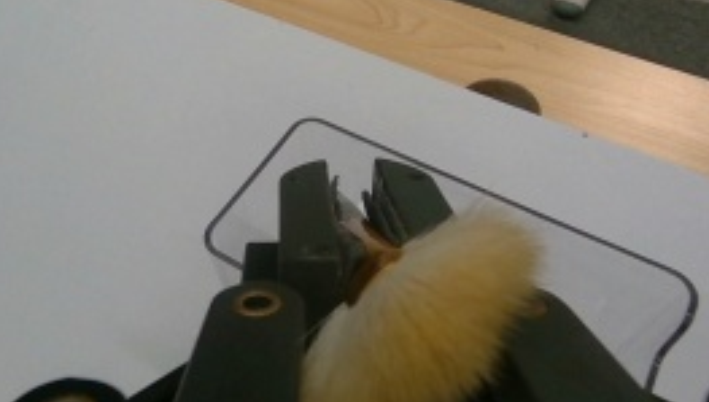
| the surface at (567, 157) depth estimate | 12.9 inches |
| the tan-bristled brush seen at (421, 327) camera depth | 2.8 inches |
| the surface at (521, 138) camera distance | 13.2 inches |
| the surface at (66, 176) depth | 12.3 inches |
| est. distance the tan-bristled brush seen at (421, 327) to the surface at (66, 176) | 11.6 inches |
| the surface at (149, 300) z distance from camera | 10.7 inches |
